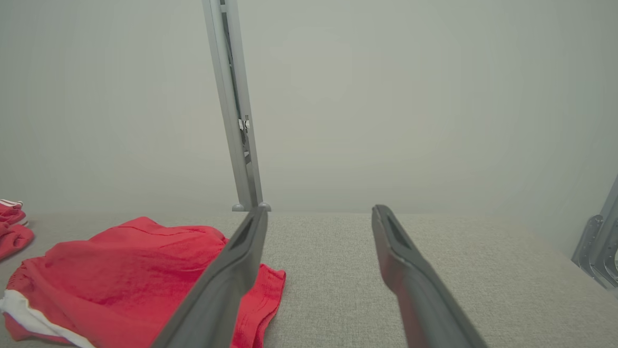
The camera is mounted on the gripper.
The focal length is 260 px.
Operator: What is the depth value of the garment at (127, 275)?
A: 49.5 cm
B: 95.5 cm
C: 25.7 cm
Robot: C
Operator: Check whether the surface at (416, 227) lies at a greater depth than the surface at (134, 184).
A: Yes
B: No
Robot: B
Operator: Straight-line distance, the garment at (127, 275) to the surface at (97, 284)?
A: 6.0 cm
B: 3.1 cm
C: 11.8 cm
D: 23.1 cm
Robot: B
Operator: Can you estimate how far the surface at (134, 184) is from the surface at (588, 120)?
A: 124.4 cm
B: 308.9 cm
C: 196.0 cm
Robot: A
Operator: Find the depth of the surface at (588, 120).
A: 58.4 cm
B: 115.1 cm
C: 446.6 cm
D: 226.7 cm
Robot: A
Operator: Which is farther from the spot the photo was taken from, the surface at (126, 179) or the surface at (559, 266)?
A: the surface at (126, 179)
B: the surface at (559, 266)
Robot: A
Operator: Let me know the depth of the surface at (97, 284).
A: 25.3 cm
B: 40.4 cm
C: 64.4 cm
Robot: A
